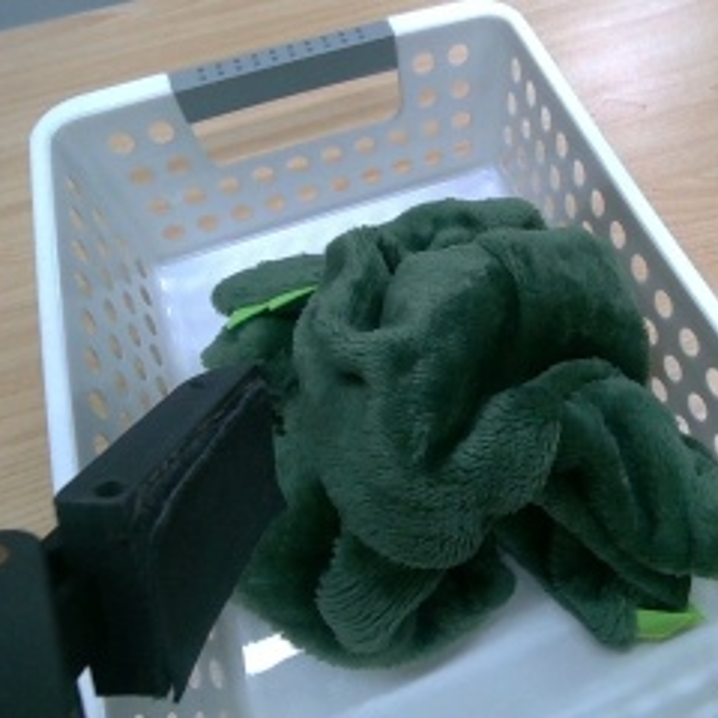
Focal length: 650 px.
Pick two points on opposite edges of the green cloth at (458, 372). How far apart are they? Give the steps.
Physical size ≈ 12.5 cm
Endpoints: (431, 203), (496, 608)
Apparent size = √((496 − 431)² + (608 − 203)²) = 410 px
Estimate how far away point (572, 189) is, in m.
0.23
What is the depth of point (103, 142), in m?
0.22
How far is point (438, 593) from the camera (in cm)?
18.4
